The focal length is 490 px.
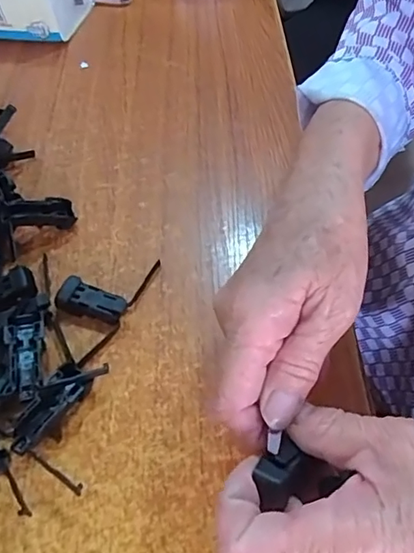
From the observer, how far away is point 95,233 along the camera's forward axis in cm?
37.4

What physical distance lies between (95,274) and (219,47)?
0.274 meters

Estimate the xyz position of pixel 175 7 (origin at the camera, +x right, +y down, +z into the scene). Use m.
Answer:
(-0.037, -0.307, 0.523)

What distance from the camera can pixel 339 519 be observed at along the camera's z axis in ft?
0.623

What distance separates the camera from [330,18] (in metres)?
0.697

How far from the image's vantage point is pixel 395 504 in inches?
7.35

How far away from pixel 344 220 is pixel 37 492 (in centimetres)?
21.2

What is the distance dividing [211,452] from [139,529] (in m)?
0.048

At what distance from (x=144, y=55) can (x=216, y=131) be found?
0.456ft

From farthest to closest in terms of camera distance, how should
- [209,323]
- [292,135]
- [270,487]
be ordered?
[292,135] > [209,323] > [270,487]

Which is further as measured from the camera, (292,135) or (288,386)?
(292,135)

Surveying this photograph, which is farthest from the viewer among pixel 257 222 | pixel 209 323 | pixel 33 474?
pixel 257 222

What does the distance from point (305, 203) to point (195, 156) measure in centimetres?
19.7

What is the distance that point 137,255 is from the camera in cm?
35.8

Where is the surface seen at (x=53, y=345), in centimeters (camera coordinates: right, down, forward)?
(-9.4, 3.9, 33.3)

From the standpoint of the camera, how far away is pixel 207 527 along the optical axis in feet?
0.899

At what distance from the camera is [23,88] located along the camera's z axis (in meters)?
0.463

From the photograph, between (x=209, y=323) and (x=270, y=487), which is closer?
(x=270, y=487)

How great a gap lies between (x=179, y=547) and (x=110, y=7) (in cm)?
52.4

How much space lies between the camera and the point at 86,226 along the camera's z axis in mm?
378

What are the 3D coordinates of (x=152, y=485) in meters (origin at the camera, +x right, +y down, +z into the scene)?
(-0.027, 0.105, 0.286)

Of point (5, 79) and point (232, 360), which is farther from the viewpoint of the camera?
point (5, 79)

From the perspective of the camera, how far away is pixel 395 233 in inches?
15.29
